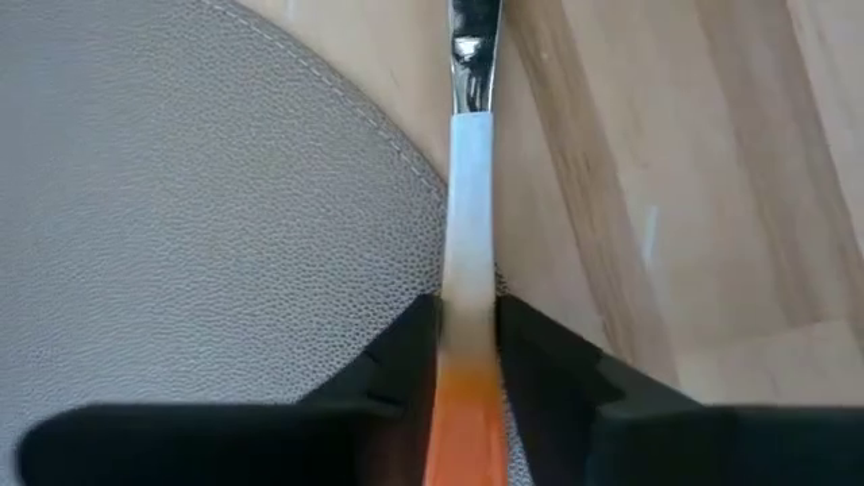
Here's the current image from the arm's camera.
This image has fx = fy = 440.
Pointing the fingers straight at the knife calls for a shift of 1 millimetre left and 28 millimetres down.
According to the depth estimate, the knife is 103 millimetres from the camera.
